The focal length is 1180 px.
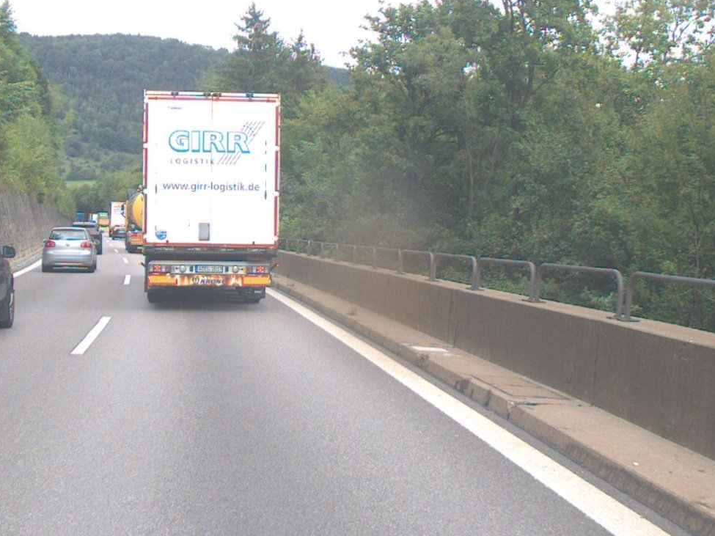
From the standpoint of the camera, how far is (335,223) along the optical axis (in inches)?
2272

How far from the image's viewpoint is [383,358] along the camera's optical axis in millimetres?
14665

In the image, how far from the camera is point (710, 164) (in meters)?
20.8

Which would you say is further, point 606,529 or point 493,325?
point 493,325

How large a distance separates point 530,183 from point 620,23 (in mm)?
6928

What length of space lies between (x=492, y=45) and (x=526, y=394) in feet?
70.9

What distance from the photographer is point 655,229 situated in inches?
858

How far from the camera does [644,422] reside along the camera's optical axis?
30.4ft

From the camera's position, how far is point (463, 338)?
15029mm

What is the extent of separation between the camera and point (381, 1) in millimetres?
41424

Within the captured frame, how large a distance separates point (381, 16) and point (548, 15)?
12.8m

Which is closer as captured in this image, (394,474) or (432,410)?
(394,474)

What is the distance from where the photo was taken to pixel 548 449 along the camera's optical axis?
28.9 feet

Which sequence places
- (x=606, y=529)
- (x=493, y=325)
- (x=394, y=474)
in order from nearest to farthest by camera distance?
(x=606, y=529), (x=394, y=474), (x=493, y=325)

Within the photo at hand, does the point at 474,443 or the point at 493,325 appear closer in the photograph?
the point at 474,443

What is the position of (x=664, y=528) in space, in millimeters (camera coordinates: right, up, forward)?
(1635, -1329, 6596)

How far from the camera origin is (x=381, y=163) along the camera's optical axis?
159 ft

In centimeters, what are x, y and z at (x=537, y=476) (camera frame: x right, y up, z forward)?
(115, -127, 778)

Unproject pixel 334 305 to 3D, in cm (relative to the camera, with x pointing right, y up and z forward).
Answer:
(-44, -68, 2274)

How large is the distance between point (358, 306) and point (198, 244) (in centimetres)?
353

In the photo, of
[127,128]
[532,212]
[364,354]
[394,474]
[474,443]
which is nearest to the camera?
[394,474]

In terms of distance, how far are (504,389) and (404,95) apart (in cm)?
3057

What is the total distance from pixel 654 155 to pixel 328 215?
107 ft
